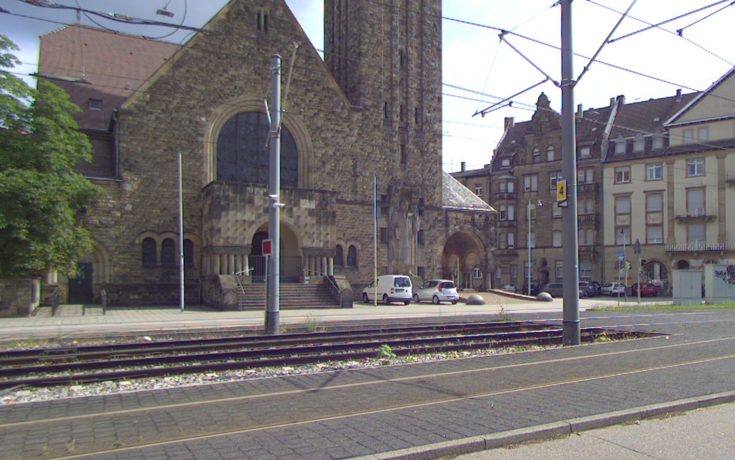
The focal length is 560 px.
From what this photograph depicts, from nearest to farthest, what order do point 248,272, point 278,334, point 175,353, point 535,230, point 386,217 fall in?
1. point 175,353
2. point 278,334
3. point 248,272
4. point 386,217
5. point 535,230

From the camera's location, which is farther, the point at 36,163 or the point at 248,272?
the point at 248,272

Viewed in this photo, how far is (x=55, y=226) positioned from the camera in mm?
26831

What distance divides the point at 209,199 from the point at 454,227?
848 inches

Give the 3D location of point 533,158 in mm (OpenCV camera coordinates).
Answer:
(21629, -8922, 71242)

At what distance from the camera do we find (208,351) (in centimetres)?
1101

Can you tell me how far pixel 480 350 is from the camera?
1085 cm

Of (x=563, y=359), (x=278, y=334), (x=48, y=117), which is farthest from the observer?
(x=48, y=117)

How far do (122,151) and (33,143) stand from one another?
7.38m

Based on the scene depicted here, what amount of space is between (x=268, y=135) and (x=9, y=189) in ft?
48.4

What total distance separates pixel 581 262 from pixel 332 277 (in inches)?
1741

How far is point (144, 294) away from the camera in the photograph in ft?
109

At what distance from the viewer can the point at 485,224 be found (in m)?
44.7

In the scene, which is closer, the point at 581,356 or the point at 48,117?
the point at 581,356

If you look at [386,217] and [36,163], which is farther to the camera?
[386,217]

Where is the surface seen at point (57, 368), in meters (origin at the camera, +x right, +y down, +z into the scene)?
(-5.26, 2.28, 9.85)

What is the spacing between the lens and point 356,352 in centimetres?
1066

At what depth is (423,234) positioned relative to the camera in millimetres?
42103

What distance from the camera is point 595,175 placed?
217 feet

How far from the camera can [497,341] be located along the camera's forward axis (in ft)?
39.6

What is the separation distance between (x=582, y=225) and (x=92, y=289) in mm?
54207

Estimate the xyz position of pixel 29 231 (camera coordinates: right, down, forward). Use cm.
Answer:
(-1431, 13, 2508)

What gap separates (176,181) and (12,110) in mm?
7350
